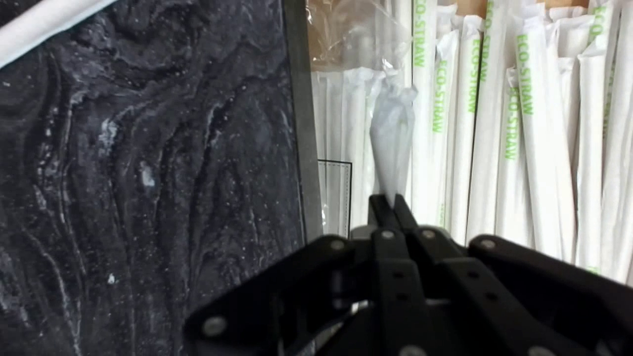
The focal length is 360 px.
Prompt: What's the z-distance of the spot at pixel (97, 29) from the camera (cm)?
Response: 21.2 cm.

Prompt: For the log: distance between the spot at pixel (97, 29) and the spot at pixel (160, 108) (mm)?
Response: 57 mm.

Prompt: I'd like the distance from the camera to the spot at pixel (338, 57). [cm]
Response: 28.1 cm.

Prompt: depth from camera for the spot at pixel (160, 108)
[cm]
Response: 21.6 cm.

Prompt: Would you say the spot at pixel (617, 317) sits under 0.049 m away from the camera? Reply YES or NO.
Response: NO.

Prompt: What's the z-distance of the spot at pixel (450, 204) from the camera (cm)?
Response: 30.5 cm.

